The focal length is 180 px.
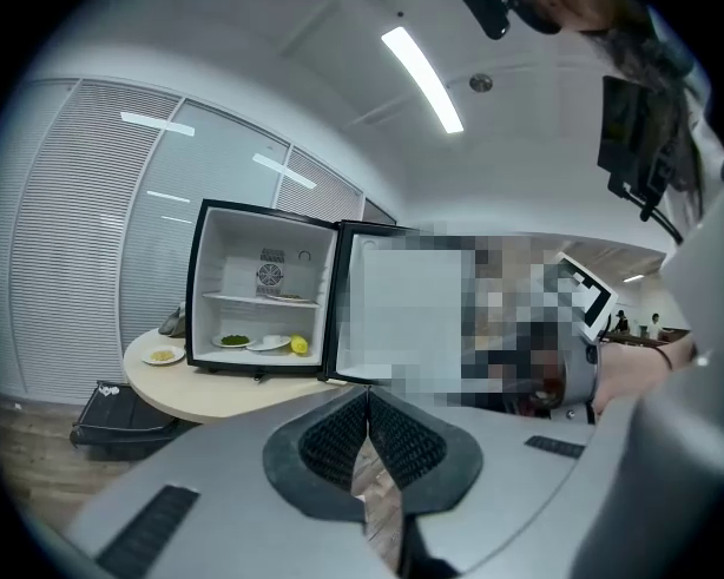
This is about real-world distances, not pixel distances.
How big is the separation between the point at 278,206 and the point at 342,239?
4.738 feet

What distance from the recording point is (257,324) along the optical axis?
62.8 cm

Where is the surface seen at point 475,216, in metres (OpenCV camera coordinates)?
(1.699, -1.113, 2.309)

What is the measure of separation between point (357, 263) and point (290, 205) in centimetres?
153.9

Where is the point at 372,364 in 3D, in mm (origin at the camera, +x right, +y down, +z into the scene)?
(27, 206, 461)

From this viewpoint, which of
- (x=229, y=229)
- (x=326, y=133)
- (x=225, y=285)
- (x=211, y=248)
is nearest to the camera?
(x=211, y=248)

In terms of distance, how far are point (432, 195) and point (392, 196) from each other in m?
0.703

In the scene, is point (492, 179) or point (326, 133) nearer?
point (326, 133)

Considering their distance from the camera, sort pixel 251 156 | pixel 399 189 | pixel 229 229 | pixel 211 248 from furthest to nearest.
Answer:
1. pixel 399 189
2. pixel 251 156
3. pixel 229 229
4. pixel 211 248

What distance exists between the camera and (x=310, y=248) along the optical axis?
2.275 feet

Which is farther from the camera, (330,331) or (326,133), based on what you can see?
(326,133)

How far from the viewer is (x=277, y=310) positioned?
25.97 inches

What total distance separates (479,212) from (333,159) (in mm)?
2170

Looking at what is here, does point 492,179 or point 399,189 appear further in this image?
point 399,189

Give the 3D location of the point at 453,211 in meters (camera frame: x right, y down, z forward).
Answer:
(1.448, -1.253, 2.539)

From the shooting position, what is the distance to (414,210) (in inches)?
117.96

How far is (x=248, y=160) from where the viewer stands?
4.064 ft

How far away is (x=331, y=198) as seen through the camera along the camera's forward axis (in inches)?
78.26

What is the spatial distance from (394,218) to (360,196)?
2.767 ft

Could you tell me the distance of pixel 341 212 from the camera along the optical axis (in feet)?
6.967

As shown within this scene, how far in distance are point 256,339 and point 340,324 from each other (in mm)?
359

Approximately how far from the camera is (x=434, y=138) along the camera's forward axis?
2.268m

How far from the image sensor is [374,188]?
248.2cm
